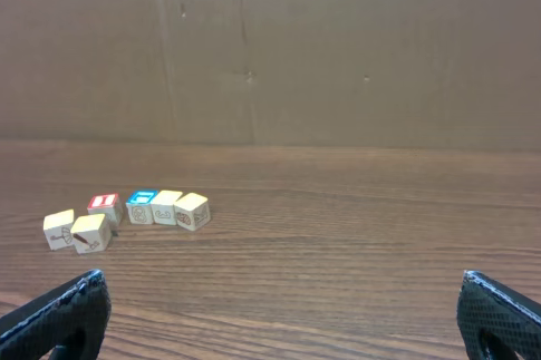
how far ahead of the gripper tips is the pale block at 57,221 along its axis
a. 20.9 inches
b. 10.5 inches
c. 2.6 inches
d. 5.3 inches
b
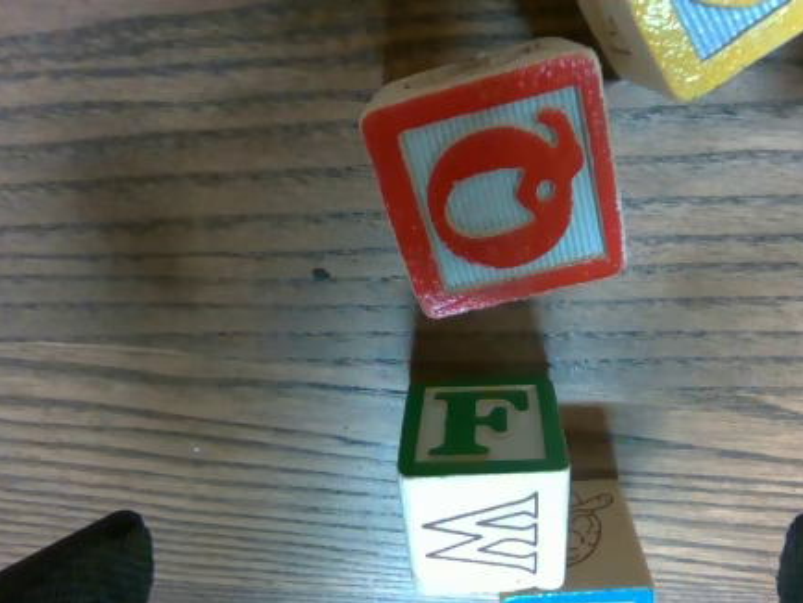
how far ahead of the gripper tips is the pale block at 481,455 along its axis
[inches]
0.5 inches
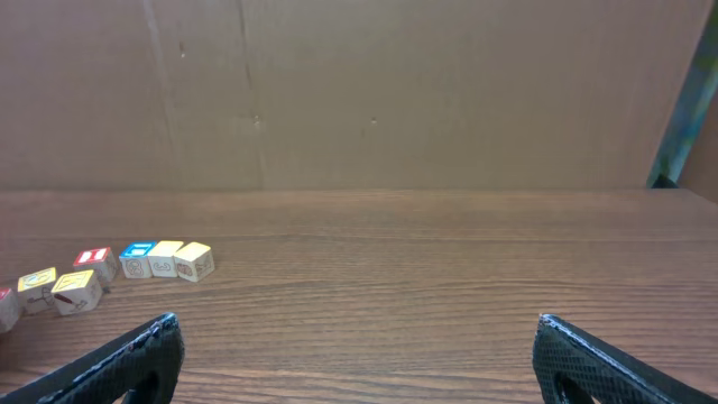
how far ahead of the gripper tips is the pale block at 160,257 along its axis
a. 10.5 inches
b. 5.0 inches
a
